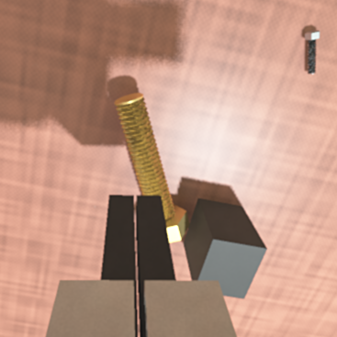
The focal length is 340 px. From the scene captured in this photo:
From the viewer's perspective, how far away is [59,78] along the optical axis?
0.178 metres

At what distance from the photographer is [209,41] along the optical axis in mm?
179

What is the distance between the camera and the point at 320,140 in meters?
0.208

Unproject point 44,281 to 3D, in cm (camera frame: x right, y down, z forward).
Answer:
(-8.7, 8.0, 23.2)

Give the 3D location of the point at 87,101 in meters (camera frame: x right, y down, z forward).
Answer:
(-0.044, -0.037, 0.184)

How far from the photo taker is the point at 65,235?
218mm

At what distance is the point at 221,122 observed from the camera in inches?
7.77

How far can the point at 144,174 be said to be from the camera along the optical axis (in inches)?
7.30

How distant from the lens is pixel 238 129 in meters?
0.200

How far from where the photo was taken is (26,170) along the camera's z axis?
0.197m

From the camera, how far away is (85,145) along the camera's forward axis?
0.194 meters

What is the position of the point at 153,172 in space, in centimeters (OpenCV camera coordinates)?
(-0.8, 0.3, 18.5)
